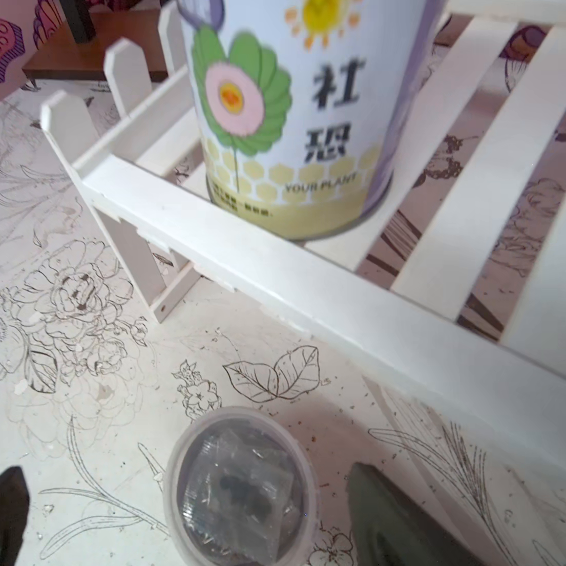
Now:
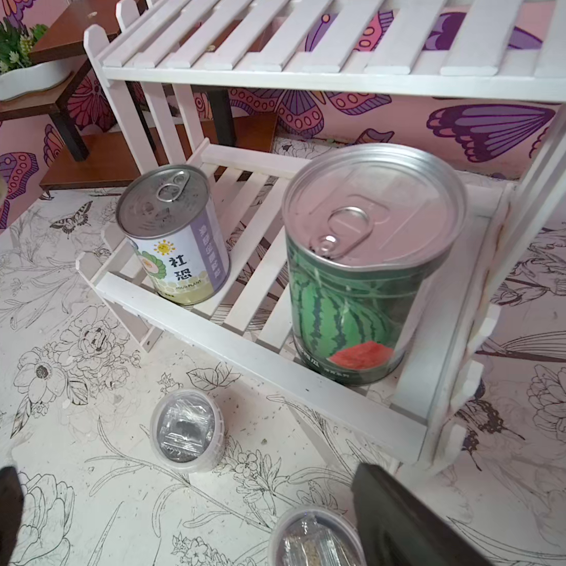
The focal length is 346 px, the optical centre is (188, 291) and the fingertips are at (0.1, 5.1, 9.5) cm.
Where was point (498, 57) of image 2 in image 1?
out of view
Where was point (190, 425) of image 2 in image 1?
[248, 489]
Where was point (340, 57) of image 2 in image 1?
out of view
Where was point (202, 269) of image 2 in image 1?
[376, 139]
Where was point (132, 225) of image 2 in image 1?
out of view
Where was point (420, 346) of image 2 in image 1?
out of view
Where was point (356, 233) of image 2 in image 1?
out of view
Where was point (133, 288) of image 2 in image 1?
[167, 190]
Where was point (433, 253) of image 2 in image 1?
out of view
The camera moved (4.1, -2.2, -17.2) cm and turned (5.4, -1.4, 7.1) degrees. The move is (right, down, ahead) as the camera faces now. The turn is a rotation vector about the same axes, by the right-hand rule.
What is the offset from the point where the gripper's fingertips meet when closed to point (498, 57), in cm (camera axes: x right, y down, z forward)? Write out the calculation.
Same point in image 1: out of view, so can't triangulate
Depth by eye ≈ 14.2 cm
Right of the camera ≈ 12.8 cm
Down from the camera ≈ -9.0 cm
Offset = (right, down, depth) - fingertips = (12.8, -9.0, 14.2) - (0.1, 5.1, 9.5) = (12.7, -14.1, 4.7) cm
Between the fingers? no
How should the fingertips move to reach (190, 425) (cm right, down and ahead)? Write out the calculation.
Same point in image 1: (248, 489)
Lens distortion: small
With the camera's turn undone = (248, 489) rotated by (-5.4, 1.4, -7.1) degrees = (288, 526)
Disparity in y = 526 - 425 = 101 px
Pixels from centre = 526 - 291 = 235 px
Depth = (focal length * move down - pixels from centre * move ahead) / disparity = (346 * (-2.2) - 235 * (-17.2)) / 101 = (-761.2 - (-4042)) / 101 = 3280.8 / 101 = 32.5 cm
Right of the camera ≈ 0.1 cm
Down from the camera ≈ 11.8 cm
Offset = (right, down, depth) - fingertips = (0.1, 11.8, 32.5) - (0.1, 5.1, 9.5) = (0.0, 6.7, 23.0) cm
Between the fingers? no
